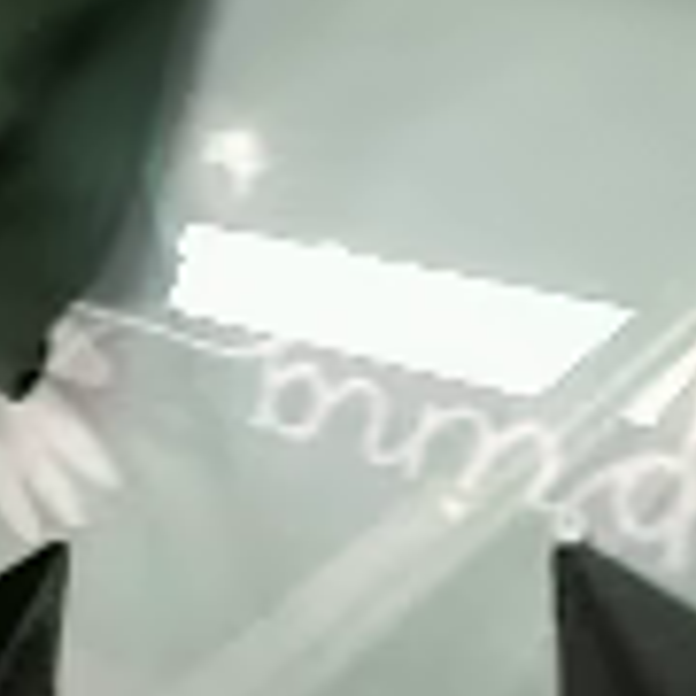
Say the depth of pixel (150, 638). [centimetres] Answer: Close to 34.3 cm.
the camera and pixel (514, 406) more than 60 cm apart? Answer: No.
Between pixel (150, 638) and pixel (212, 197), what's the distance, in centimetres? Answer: They're about 11.3 cm apart.
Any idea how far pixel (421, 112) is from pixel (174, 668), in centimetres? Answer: Best guess: 15.5 cm.
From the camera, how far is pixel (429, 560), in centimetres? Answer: Pixel (429, 560) sits about 27.4 cm away.
